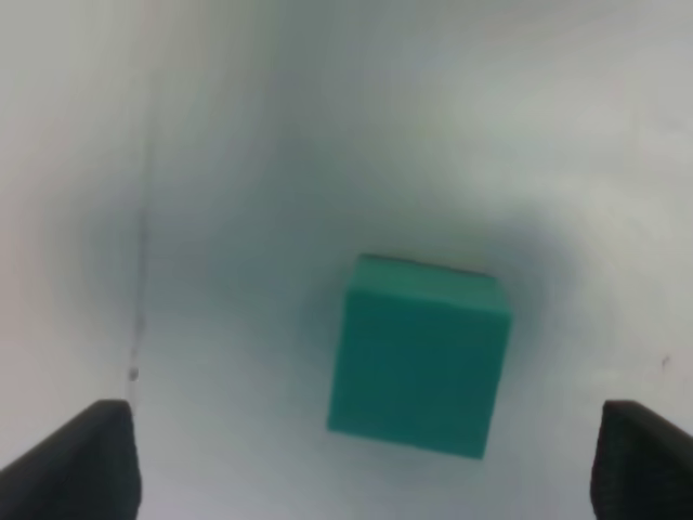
From the viewpoint of this photo, pixel x=292, y=449 is 22.5 cm away.
In the real scene, pixel x=292, y=449 and pixel x=26, y=92 are separated by 14.2 cm, point to point.
Pixel x=273, y=51 appears at a camera distance of 19.0 cm.
Of pixel x=338, y=61 and pixel x=323, y=437, the lower depth value goes to pixel x=338, y=61.
